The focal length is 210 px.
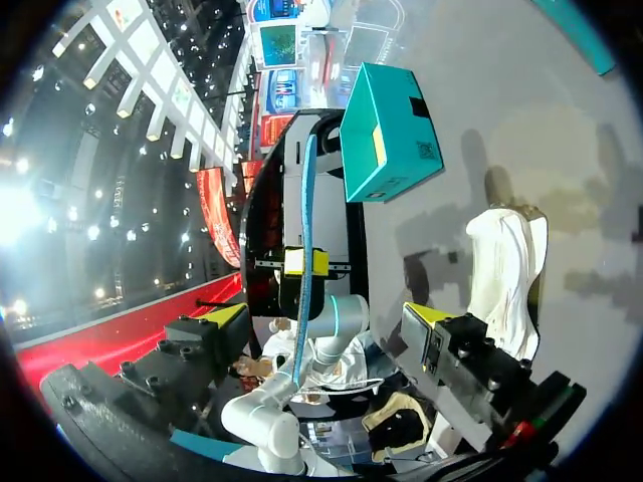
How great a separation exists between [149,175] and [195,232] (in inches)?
95.85

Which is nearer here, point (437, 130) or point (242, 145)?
point (437, 130)

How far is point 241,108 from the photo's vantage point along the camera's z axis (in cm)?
653.8

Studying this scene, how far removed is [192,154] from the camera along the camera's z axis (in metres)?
5.61

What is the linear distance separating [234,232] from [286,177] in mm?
4126

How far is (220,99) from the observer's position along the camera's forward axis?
19.418 ft

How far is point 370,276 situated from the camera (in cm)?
98.1

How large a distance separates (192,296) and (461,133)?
698.9cm

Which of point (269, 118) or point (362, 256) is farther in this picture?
point (269, 118)

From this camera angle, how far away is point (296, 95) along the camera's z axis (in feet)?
20.22

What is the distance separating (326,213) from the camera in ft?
9.09

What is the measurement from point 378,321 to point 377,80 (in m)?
0.90

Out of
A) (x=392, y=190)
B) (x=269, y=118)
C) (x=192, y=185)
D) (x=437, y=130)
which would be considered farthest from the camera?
(x=269, y=118)

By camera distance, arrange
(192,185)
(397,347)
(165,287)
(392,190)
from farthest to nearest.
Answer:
1. (192,185)
2. (165,287)
3. (397,347)
4. (392,190)

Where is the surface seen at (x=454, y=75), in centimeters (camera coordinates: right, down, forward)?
(25.5, -30.9, 28.1)

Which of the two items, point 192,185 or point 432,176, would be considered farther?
point 192,185

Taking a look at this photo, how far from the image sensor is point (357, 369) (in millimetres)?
1094

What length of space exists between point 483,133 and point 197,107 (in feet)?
25.91

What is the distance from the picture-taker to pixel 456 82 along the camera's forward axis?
0.28m

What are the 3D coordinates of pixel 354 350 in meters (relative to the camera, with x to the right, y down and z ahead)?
(0.173, 0.741, 1.163)

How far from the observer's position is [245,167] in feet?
20.93

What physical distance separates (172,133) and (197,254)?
3956 millimetres

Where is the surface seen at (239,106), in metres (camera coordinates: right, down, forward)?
(-3.213, -4.617, 6.483)
